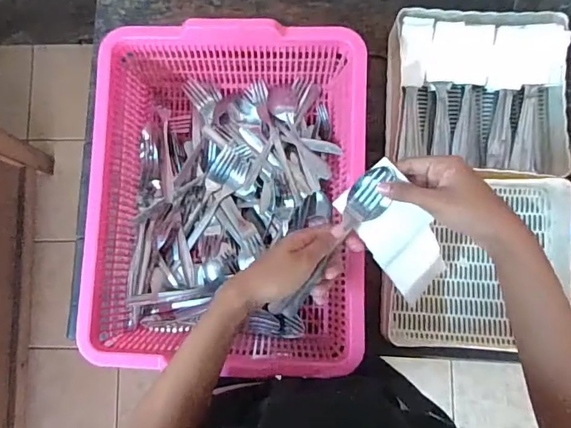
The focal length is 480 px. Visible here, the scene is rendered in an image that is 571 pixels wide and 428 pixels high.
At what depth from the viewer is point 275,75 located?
2.032ft

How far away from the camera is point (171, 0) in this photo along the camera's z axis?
0.69 metres

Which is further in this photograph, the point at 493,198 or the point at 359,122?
the point at 359,122

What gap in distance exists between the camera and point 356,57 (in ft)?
1.82

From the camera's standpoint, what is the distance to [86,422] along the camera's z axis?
4.143 feet

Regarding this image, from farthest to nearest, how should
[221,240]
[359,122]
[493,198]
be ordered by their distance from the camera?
[221,240]
[359,122]
[493,198]

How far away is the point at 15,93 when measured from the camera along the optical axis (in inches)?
53.32

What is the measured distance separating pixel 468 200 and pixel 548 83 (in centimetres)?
30.6

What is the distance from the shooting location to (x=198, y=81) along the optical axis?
25.27 inches

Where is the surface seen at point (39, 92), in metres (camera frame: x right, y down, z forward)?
(-0.725, -0.357, 1.373)

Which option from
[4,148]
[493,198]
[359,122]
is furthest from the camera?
[4,148]

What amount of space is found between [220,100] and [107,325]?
0.32 m

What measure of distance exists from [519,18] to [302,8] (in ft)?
0.91

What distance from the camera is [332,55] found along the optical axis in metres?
0.58

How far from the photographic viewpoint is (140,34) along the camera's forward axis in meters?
0.55

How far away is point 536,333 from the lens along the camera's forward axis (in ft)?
1.34

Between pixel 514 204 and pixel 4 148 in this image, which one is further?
pixel 4 148

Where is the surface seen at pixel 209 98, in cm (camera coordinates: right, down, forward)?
(-10.2, -15.4, 64.2)

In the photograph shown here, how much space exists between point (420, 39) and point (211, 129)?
29.2 centimetres

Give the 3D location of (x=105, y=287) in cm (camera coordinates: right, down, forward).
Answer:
(-20.9, 8.5, 54.5)

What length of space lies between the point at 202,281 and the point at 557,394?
1.264 feet

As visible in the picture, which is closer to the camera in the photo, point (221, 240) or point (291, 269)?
point (291, 269)
